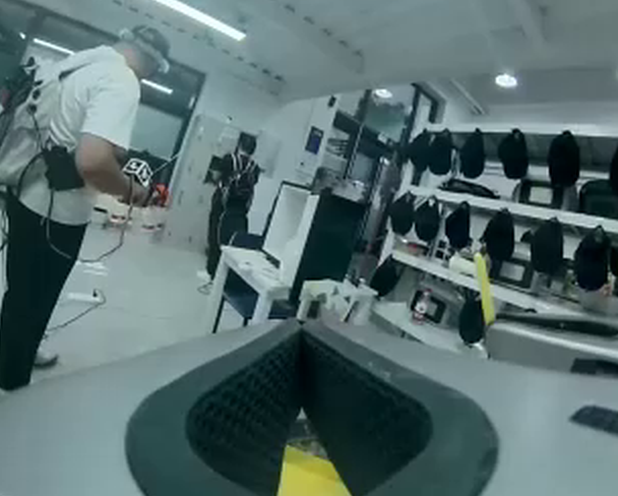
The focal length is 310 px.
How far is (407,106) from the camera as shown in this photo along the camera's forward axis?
261.22 inches

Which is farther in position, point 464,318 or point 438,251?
point 438,251

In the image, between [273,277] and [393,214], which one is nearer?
[273,277]

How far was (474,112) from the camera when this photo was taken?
7292 millimetres

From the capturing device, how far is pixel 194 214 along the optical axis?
389.3cm

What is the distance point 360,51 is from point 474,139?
202.7 cm

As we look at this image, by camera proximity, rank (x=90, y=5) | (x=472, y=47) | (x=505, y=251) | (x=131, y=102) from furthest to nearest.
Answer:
(x=90, y=5) > (x=472, y=47) > (x=505, y=251) > (x=131, y=102)

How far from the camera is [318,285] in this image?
1.579m

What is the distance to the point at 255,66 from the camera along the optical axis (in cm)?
400.5

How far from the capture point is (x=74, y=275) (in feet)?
7.074

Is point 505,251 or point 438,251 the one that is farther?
point 438,251

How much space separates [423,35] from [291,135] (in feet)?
9.779

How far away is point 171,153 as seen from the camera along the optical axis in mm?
4043

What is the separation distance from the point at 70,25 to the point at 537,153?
5.262 m

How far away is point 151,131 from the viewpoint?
12.477 ft

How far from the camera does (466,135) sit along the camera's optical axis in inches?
62.95

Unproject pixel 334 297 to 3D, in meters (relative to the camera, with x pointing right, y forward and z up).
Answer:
(0.133, 1.644, -0.264)

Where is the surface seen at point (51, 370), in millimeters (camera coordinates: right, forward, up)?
(-1233, 1241, -674)

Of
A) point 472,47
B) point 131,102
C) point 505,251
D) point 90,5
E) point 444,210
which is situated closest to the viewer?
point 131,102

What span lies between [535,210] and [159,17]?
14.664 ft

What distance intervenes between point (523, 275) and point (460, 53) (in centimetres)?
208.8

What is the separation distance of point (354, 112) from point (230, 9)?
366.5 cm

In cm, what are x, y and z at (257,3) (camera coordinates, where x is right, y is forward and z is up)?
(-45.6, 216.1, 217.7)
